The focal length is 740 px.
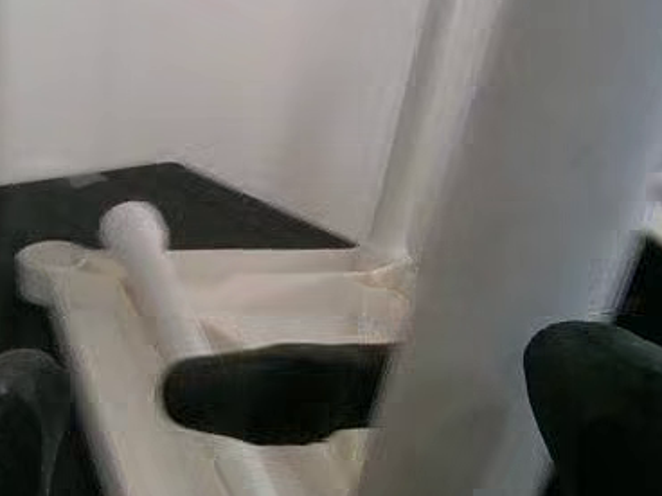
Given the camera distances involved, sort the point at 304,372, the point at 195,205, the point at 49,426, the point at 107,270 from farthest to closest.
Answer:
the point at 195,205, the point at 107,270, the point at 304,372, the point at 49,426

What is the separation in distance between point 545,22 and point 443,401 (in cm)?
5.3

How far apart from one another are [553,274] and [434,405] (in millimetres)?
26

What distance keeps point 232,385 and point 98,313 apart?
36.5 cm

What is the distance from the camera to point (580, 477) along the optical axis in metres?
0.086

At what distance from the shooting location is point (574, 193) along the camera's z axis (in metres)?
0.101

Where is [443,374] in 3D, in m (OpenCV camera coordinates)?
(0.016, 0.018, 0.107)

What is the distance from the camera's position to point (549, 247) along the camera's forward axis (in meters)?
0.103

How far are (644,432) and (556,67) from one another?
0.047 metres

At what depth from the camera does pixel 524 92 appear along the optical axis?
0.328 feet

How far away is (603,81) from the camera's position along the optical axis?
0.320ft

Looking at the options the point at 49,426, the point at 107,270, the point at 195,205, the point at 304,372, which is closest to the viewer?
the point at 49,426

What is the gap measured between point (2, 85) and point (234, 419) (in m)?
0.657

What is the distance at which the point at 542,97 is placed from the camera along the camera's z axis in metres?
0.099

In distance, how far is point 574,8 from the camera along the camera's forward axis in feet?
0.310

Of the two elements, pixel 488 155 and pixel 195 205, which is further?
pixel 195 205

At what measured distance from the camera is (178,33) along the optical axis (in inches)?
32.87

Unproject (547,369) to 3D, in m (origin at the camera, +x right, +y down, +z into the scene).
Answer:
(0.027, 0.016, 0.096)

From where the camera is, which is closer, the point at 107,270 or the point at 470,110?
the point at 470,110

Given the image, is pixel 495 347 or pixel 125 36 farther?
pixel 125 36

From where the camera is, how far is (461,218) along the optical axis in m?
0.108

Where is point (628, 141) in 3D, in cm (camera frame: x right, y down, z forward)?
(3.9, -1.4, 10.1)

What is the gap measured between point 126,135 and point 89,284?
0.354 metres
